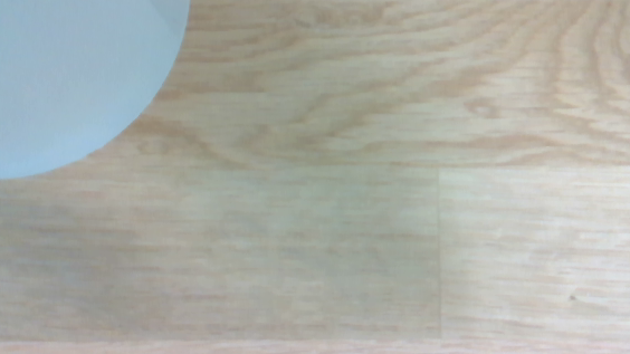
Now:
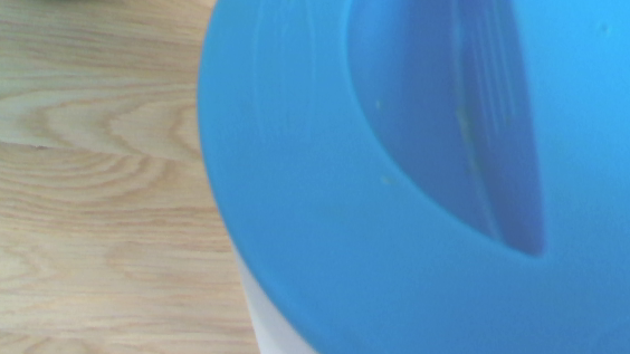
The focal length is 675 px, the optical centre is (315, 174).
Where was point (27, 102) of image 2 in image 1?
out of view
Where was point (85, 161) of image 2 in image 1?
out of view
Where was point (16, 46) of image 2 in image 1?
out of view
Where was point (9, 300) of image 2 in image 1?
out of view
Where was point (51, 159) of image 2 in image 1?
out of view
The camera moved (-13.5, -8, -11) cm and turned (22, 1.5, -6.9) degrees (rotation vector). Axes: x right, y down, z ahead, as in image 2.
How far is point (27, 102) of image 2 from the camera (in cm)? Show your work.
Match in image 1: out of view, so can't triangulate
Depth ~ 38.3 cm
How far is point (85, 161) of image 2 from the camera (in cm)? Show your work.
Match in image 1: out of view, so can't triangulate
Depth ~ 37.0 cm
